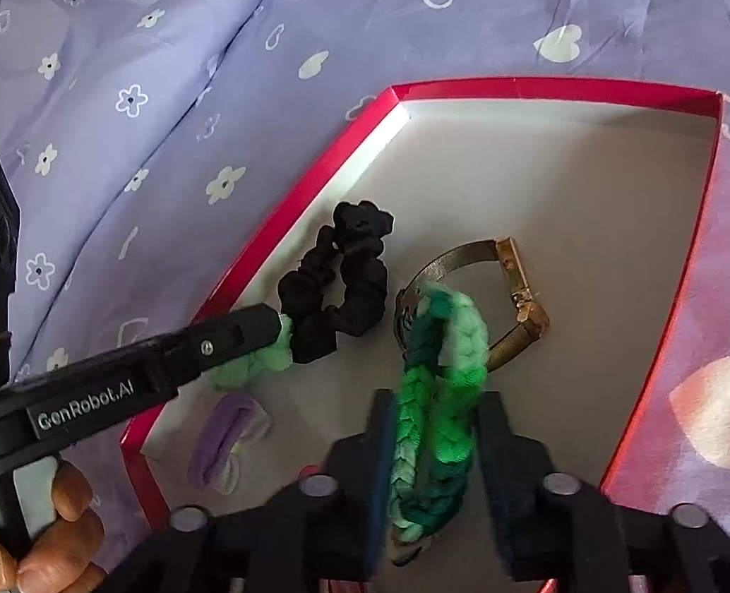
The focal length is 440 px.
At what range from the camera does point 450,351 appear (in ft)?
0.410

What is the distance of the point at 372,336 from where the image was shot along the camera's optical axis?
19.3 centimetres

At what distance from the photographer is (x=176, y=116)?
1.750 ft

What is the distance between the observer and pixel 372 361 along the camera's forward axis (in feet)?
0.608

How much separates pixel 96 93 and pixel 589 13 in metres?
0.578

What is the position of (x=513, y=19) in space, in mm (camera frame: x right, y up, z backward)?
(109, 218, -276)

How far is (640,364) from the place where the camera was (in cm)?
12.1

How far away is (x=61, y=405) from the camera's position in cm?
9.6

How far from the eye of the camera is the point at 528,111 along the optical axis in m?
0.217

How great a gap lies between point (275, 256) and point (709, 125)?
0.801ft

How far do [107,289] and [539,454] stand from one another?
1.402 ft

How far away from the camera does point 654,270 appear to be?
0.136 m

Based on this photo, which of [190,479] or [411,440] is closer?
[411,440]

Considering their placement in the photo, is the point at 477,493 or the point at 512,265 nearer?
the point at 477,493

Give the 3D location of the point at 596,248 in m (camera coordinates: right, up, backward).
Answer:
(0.092, 0.019, -0.156)

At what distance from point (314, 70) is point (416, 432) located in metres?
0.378

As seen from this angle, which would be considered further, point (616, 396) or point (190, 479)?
point (190, 479)
